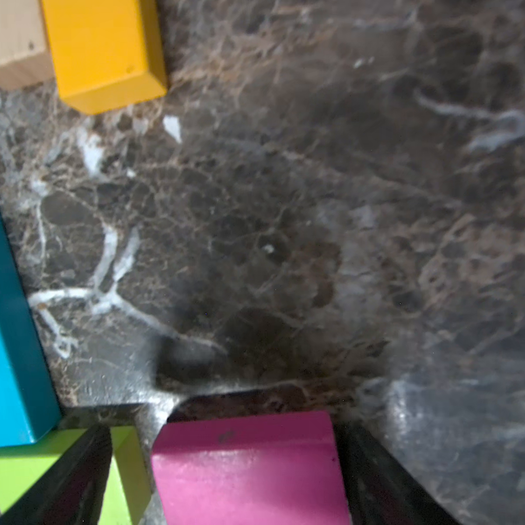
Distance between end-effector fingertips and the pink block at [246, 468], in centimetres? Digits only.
1.1

